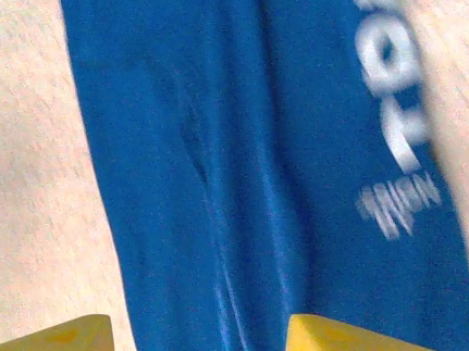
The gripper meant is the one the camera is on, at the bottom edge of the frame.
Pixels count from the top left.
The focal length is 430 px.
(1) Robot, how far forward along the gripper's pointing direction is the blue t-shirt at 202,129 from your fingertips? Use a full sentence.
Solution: In the pointing direction, the distance still to close between the jaws and the blue t-shirt at 202,129 is 16.6 cm.
